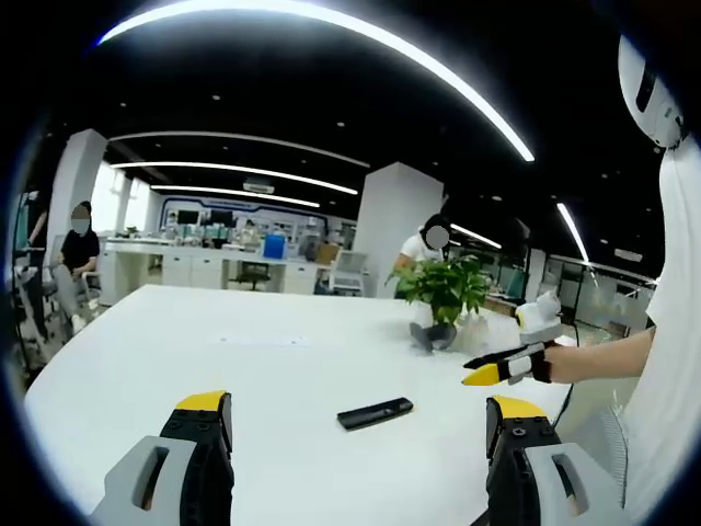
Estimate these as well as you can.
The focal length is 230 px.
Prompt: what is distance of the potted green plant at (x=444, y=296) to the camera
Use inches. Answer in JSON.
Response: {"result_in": 29.7}

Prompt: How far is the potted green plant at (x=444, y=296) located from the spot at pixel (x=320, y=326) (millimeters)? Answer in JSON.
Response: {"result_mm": 436}

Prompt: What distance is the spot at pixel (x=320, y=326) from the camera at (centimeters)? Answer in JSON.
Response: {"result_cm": 78.0}

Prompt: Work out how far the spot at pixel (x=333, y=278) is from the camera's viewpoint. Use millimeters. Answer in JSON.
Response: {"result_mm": 2771}

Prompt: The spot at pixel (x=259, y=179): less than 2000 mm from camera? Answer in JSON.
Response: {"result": false}

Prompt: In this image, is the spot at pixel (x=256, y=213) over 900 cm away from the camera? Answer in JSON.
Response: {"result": false}

